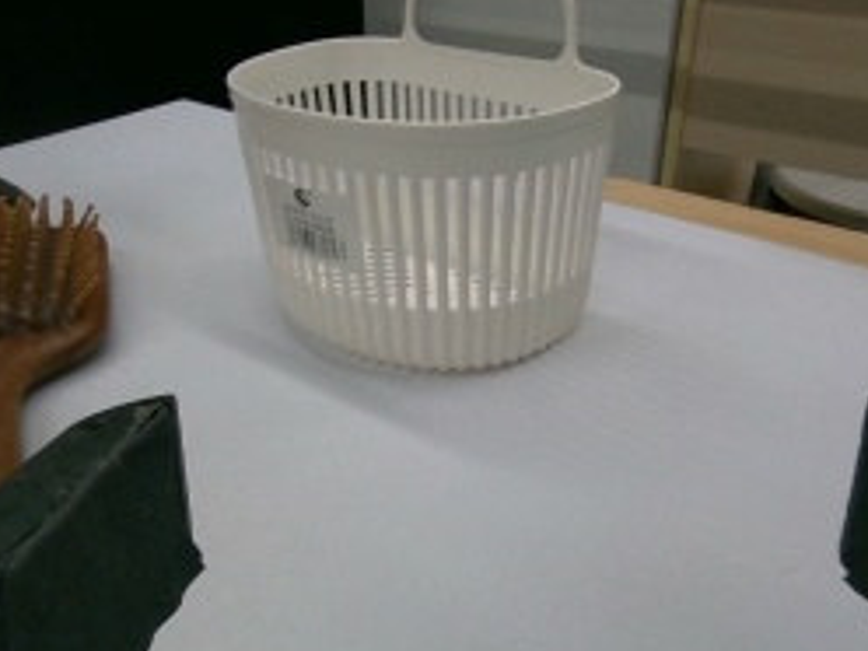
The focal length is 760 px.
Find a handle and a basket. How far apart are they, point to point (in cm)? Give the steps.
Handle: pixel (568, 22), depth ≈ 30.0 cm
Basket: pixel (425, 145), depth ≈ 24.9 cm
Difference in the image plane ≈ 8.5 cm
Depth difference = 30.0 - 24.9 = 5.1 cm
Straight-line distance = sqrt(difference in the image plane^2 + depth difference^2) = sqrt(8.5^2 + 5.1^2) = 9.9 cm
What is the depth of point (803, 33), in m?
1.266
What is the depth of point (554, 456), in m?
0.264
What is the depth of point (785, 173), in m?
1.921
